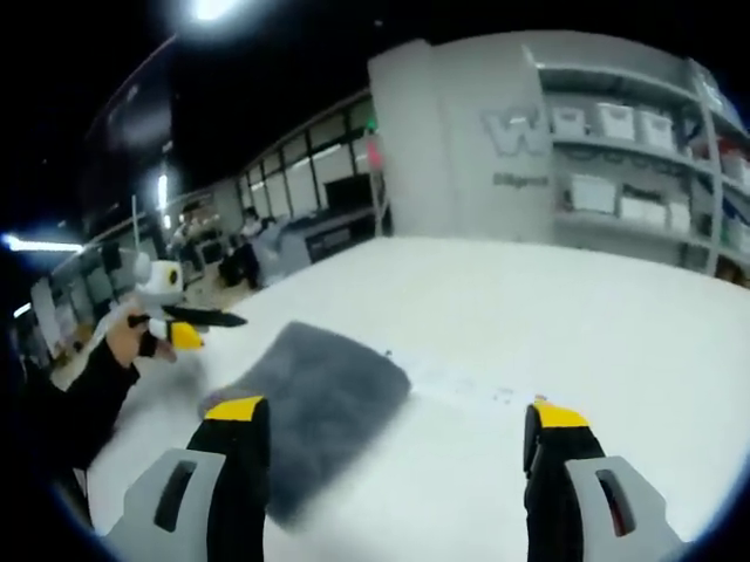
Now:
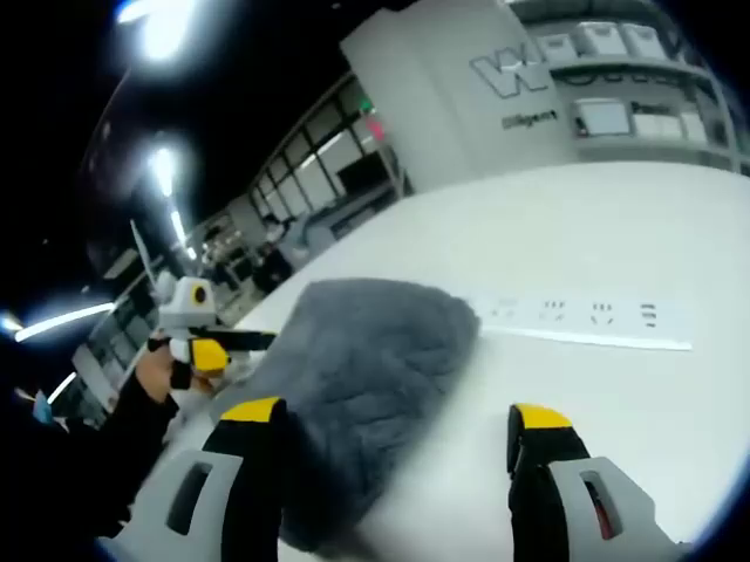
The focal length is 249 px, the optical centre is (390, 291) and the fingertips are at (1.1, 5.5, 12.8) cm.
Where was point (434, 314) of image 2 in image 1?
[381, 375]
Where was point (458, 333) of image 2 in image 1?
[396, 392]
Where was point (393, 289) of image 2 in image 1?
[356, 349]
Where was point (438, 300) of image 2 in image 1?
[387, 367]
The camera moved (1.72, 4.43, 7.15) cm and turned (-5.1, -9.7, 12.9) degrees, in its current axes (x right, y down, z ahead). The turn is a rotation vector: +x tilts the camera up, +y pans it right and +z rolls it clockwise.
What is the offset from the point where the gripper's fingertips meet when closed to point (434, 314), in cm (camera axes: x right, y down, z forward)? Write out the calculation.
Match in image 1: (381, 375)
Lens distortion: too large to triangulate
Depth by eye ≈ 18.0 cm
Right of the camera = (x - centre x) · depth / focal length = (434 - 390) · 18.0 / 249 = 3.2 cm
Down from the camera = (y - centre y) · depth / focal length = (314 - 291) · 18.0 / 249 = 1.7 cm
Offset = (right, down, depth) - fingertips = (3.2, 1.7, 18.0) - (1.1, 5.5, 12.8) = (2.1, -3.8, 5.2) cm
If I closed now, would that point be between the fingertips? no
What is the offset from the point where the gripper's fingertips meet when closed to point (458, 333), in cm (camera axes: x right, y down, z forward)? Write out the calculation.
Match in image 1: (396, 392)
Lens distortion: too large to triangulate
Depth by eye ≈ 17.5 cm
Right of the camera ≈ 5.0 cm
Down from the camera ≈ 3.0 cm
Offset = (right, down, depth) - fingertips = (5.0, 3.0, 17.5) - (1.1, 5.5, 12.8) = (3.9, -2.5, 4.7) cm
If I closed now, would that point be between the fingertips? no
